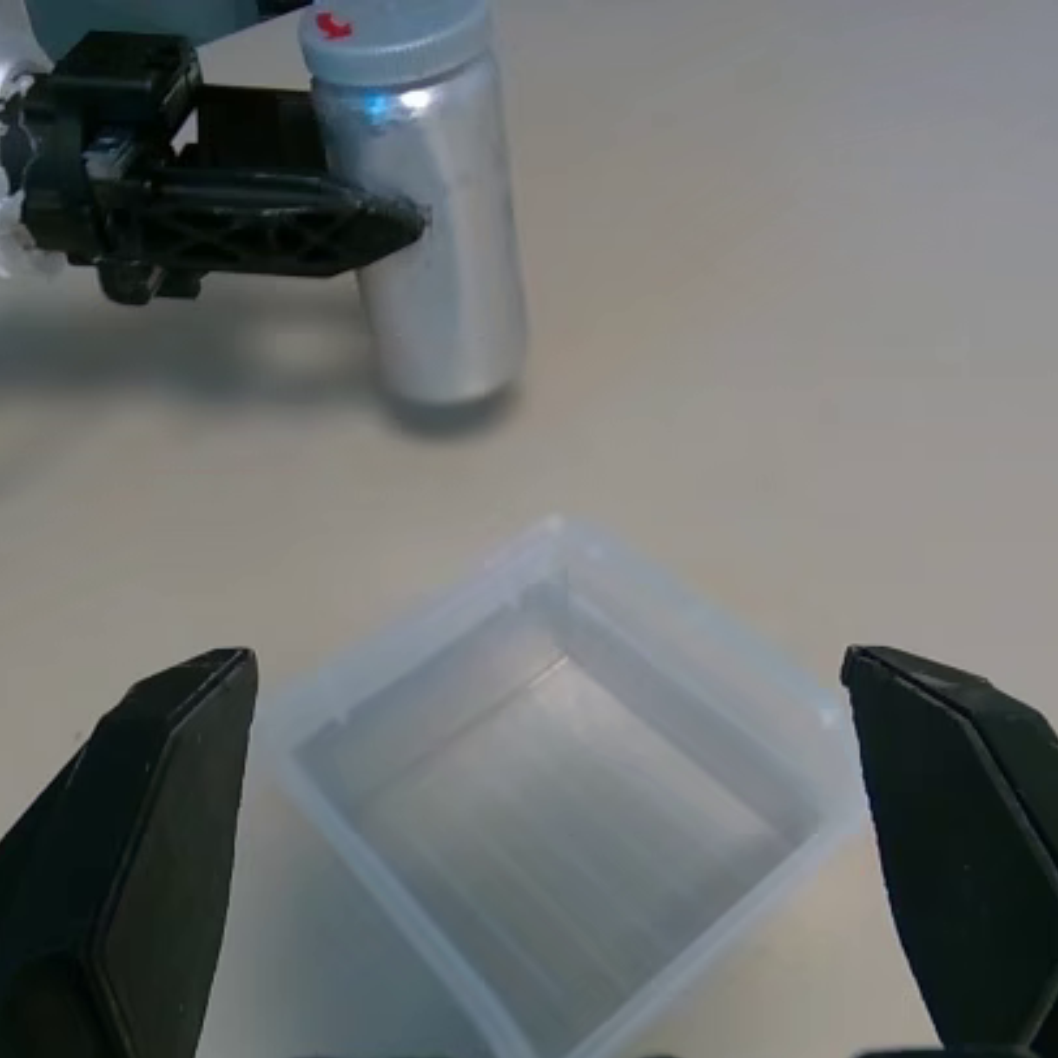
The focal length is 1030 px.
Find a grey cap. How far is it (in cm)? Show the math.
Location: (355, 40)
Edge pixels: (300, 42), (488, 42)
Apparent size = 488 - 300 = 188 px
Actual size ≈ 5.3 cm
Depth = focal length × actual size / apparent size = 1030 × 5.3 / 188 = 29.0 cm
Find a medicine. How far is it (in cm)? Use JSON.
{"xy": [407, 84], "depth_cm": 28.8}
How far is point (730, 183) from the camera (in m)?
0.487
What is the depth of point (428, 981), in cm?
23.0
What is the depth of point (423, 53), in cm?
28.3
